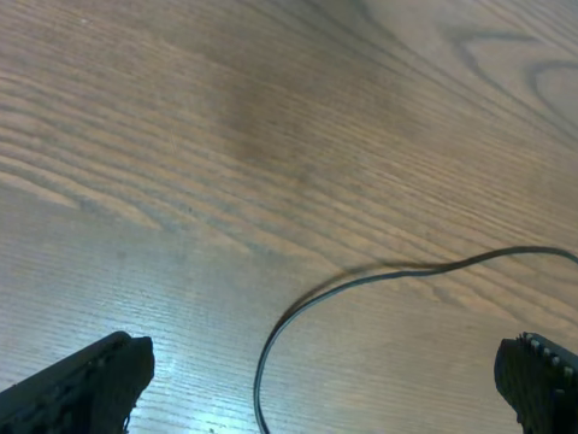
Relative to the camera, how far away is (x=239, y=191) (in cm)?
32.4

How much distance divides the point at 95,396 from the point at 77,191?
0.829 feet

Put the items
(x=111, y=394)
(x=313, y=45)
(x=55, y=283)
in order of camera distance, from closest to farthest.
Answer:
(x=111, y=394), (x=55, y=283), (x=313, y=45)

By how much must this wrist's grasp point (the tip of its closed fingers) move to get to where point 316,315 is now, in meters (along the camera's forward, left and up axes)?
(0.237, -0.015, -0.050)

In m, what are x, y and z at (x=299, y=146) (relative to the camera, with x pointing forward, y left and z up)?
(0.333, -0.009, 0.060)

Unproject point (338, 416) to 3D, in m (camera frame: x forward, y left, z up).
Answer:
(0.333, -0.043, -0.172)

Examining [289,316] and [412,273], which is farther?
[412,273]

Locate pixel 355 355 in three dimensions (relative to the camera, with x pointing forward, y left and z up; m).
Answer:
(0.337, -0.059, -0.120)

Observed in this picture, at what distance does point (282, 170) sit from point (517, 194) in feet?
0.78

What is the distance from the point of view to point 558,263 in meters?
0.38

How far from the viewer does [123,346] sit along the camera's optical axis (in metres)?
0.10

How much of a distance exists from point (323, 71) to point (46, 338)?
0.30m

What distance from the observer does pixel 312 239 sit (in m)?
0.33

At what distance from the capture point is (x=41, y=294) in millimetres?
297

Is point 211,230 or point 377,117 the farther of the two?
point 377,117

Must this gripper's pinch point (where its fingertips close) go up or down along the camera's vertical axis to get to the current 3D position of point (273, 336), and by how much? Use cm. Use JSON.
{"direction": "down", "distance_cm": 6.4}

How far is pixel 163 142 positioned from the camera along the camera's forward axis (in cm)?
31.4

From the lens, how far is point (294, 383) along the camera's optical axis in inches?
12.88

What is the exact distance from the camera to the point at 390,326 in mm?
344

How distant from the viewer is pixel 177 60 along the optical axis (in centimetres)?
31.8

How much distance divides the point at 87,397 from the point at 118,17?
0.31 meters

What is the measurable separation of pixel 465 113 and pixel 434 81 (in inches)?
1.74

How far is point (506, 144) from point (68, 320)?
1.349 ft

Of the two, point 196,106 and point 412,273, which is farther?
point 412,273

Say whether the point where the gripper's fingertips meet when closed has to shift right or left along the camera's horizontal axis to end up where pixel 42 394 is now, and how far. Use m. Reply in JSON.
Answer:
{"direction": "left", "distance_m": 0.050}

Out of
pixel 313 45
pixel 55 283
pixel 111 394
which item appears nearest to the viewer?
pixel 111 394

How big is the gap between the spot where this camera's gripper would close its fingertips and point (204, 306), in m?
0.24
